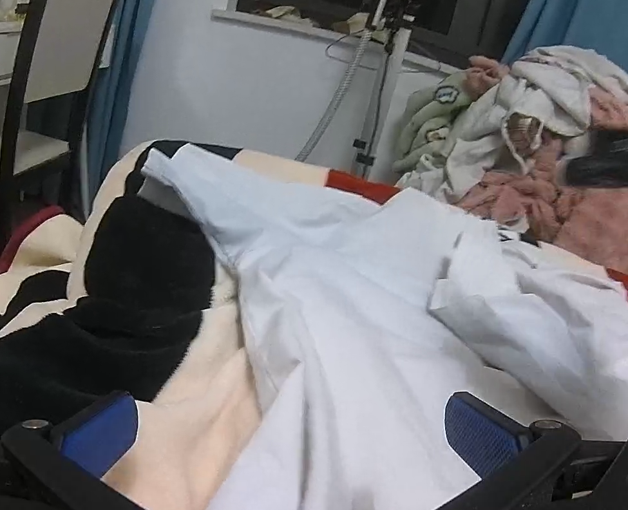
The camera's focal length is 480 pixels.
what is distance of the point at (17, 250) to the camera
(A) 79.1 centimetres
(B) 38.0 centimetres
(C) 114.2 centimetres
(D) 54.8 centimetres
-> (B) 38.0 centimetres
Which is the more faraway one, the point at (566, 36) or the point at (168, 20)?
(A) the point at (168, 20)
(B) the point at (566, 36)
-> (A) the point at (168, 20)
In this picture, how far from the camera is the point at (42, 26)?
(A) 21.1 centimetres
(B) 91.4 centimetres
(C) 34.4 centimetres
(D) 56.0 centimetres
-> (B) 91.4 centimetres
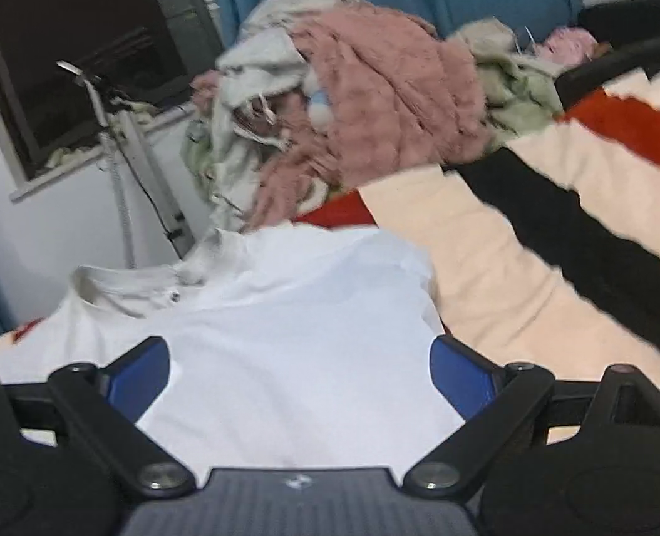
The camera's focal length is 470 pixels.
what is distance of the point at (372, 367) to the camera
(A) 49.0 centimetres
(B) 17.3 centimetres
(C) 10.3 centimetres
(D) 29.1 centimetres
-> (D) 29.1 centimetres
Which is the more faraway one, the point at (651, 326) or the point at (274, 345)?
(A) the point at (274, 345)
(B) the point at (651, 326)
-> (A) the point at (274, 345)
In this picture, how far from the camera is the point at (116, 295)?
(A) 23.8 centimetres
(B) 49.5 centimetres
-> (B) 49.5 centimetres
